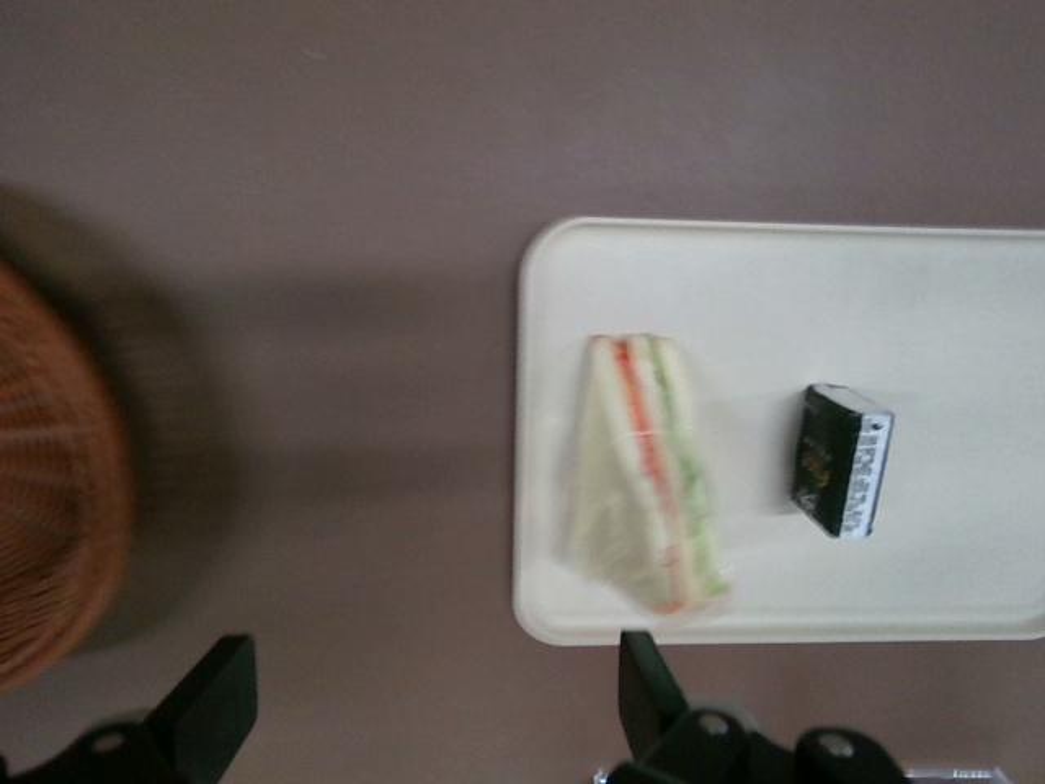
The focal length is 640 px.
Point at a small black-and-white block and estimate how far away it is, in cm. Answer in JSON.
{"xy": [841, 461], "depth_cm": 34.7}
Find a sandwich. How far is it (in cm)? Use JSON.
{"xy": [645, 474], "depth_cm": 32.3}
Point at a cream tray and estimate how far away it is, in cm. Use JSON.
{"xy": [915, 294], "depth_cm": 36.4}
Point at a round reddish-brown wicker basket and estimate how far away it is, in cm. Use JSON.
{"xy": [51, 474], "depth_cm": 35.5}
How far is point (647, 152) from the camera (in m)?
0.337
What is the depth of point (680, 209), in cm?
34.7
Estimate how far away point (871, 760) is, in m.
0.093
